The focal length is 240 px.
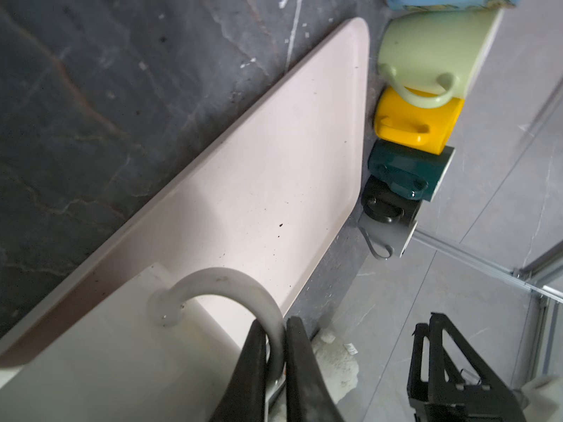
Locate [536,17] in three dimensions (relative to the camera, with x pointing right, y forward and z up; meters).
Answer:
(0.400, 0.364, 0.284)

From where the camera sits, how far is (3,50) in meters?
0.073

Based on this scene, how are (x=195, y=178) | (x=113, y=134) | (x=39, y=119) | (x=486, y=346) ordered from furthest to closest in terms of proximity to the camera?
(x=486, y=346), (x=195, y=178), (x=113, y=134), (x=39, y=119)

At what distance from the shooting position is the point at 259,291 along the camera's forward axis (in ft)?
0.275

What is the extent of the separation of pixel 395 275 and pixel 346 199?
56.4 cm

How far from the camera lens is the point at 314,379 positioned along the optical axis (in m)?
0.072

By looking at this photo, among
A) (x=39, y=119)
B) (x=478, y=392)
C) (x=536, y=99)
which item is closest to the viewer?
(x=39, y=119)

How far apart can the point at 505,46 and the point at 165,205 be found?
23.37 inches

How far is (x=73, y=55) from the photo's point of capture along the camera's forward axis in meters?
0.086

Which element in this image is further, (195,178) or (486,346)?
(486,346)

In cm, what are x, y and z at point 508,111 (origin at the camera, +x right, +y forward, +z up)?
(45.3, 47.0, 18.6)

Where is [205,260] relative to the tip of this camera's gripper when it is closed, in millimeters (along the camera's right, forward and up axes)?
(-57, 88, 11)

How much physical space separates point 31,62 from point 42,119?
0.060 ft

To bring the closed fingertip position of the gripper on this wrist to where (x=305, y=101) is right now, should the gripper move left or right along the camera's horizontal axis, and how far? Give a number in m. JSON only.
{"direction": "right", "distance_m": 0.024}

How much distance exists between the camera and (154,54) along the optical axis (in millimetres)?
106

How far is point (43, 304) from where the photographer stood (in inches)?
4.08

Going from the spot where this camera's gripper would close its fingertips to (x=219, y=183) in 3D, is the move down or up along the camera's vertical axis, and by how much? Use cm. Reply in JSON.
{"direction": "up", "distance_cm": 6.5}

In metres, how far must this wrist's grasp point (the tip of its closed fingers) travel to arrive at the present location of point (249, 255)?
0.137

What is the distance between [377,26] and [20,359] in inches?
14.77

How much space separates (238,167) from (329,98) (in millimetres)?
126

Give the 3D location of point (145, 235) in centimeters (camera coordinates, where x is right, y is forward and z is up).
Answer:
(-7.8, 13.5, -1.3)

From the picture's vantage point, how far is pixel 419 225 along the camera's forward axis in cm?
85.7

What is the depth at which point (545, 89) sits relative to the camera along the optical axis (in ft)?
1.366

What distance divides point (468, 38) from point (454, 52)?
0.014m

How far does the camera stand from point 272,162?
202mm

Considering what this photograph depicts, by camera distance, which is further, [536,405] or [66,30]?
[536,405]

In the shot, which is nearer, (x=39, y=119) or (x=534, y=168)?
(x=39, y=119)
